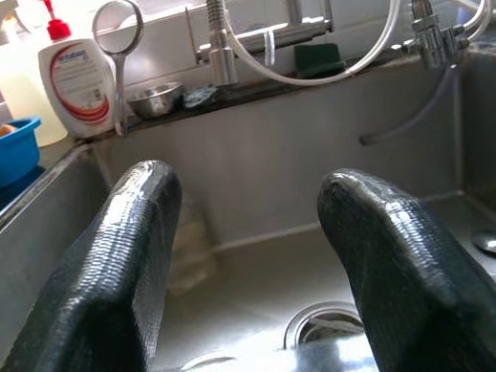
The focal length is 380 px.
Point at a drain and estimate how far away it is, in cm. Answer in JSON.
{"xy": [333, 319], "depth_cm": 43.8}
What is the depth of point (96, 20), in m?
0.540
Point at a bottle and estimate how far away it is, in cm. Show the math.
Pixel: (75, 69)
Edge pixels: (40, 70), (108, 61)
Span in the image = √((108 − 40)² + (70 − 61)²) = 69 px
Actual span ≈ 9.0 cm
Distance = focal length × actual span / span in the image = 380 × 9.0 / 69 = 49.6 cm
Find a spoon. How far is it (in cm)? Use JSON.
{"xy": [494, 243], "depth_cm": 46.5}
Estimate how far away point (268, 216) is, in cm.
58.9
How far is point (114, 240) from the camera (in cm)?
6.2
